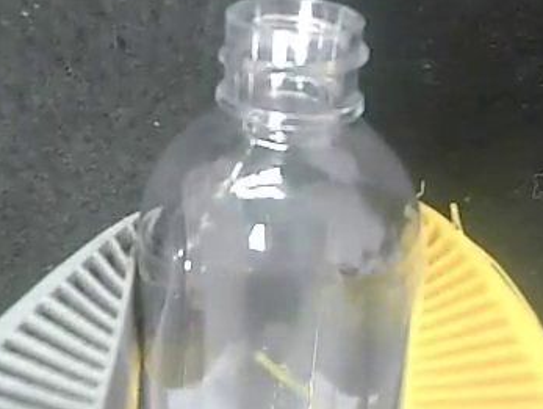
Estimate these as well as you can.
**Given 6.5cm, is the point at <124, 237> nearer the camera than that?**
no

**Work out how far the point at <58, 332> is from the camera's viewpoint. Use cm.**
Seen from the camera, the point at <58, 332> lies at a depth of 9.8cm.

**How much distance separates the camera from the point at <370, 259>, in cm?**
The distance between the lens and the point at <370, 259> is 10.3cm.

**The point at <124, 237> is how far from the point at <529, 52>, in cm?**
As the crow flies, the point at <529, 52> to the point at <124, 237> is 7.9cm.

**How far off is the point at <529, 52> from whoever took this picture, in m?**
In camera coordinates, the point at <529, 52> has a depth of 0.128m.

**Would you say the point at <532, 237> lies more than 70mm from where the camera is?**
yes

